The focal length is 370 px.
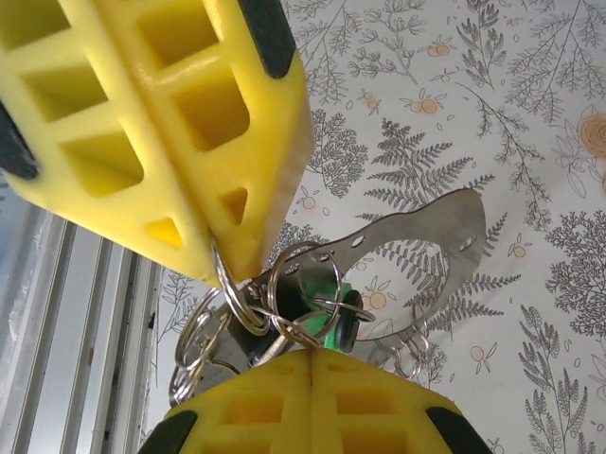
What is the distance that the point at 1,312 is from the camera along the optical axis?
0.811 ft

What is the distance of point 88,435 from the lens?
0.22 metres

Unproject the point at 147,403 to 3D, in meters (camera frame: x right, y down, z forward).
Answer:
(-0.097, 0.108, 0.223)

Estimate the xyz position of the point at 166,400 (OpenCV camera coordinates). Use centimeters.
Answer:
(-8.5, 10.6, 22.4)

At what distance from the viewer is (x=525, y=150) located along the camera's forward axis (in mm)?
267

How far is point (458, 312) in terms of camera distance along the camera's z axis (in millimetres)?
232

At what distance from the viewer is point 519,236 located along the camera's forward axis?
0.25m

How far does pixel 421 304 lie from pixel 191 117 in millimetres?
208

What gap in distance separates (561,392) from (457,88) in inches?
8.68

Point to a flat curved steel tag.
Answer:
(433, 237)

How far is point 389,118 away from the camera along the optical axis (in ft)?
0.93

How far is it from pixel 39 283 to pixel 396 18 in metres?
0.35

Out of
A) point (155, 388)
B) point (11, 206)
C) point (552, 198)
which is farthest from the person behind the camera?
point (11, 206)

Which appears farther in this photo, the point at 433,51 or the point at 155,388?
the point at 433,51

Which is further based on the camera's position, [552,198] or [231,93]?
[552,198]

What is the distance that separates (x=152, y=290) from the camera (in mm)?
256

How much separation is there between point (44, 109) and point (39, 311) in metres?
0.25

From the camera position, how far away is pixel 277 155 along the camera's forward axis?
0.06m

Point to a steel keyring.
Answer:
(225,276)
